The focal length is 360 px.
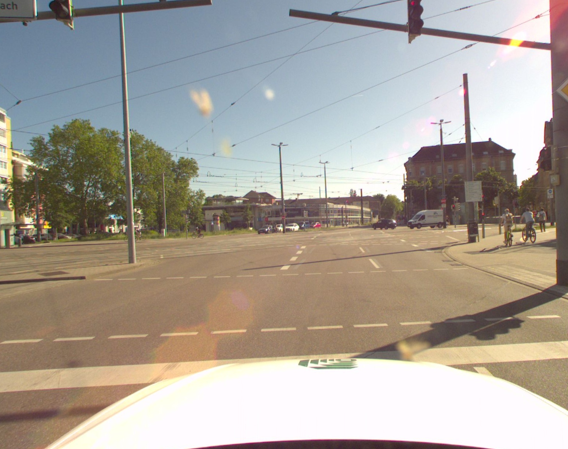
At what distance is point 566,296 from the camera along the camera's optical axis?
20.9 ft

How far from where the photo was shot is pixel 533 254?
12768mm

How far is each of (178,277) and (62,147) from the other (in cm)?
6557

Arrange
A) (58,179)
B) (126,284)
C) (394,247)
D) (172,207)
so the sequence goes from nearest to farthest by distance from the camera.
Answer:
(126,284) → (394,247) → (58,179) → (172,207)

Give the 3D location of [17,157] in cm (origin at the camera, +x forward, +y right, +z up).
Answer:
(7705, -5207, 1314)

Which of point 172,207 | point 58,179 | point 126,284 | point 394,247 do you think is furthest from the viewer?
point 172,207

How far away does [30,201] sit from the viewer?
60743 mm

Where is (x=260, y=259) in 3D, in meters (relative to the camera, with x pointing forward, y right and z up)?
(15.98, -0.93, -1.54)

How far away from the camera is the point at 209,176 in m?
28.1

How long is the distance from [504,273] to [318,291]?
571 centimetres

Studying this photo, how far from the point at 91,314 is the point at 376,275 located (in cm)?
698

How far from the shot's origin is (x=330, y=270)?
11.7 metres

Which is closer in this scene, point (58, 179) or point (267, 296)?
point (267, 296)

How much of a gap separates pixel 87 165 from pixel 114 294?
56366 millimetres

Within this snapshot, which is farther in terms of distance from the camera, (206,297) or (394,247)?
(394,247)

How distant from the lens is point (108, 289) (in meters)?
9.53

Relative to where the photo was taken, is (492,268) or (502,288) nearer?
(502,288)

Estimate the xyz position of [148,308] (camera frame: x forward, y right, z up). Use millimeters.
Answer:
(7097, -2513, -1564)

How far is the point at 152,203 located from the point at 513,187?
72.0 meters

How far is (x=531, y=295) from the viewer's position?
21.8ft

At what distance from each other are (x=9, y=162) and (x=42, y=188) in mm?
16021

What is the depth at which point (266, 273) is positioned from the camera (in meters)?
11.5

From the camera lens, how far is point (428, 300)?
6.69 meters
